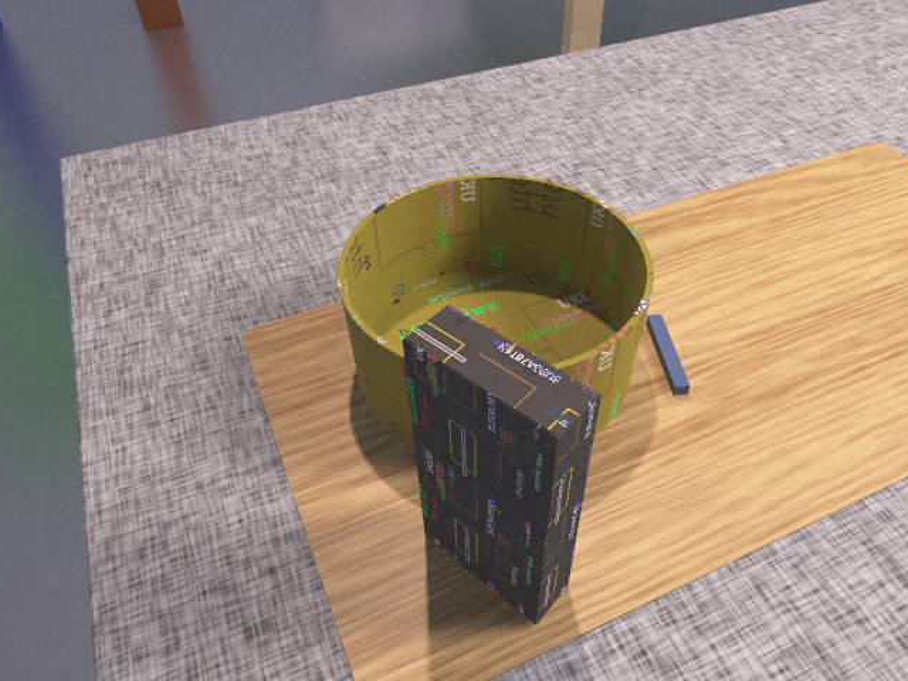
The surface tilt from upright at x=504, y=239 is 1°.
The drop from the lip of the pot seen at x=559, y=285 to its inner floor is 7.3 centimeters.
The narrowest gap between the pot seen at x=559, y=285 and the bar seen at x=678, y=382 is 1.6 centimeters.
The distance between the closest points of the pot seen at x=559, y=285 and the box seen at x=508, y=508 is 2.3 centimeters.
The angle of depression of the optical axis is 45°.
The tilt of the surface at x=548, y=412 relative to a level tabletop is 0°.
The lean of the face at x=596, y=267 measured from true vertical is 1°.
